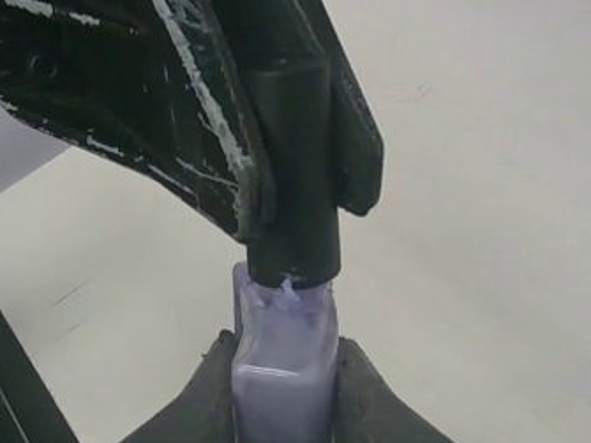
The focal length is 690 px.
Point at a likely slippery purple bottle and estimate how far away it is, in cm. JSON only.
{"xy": [284, 403], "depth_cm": 11.3}
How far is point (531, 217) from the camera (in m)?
0.589
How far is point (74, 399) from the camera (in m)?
0.582
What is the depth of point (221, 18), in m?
0.103
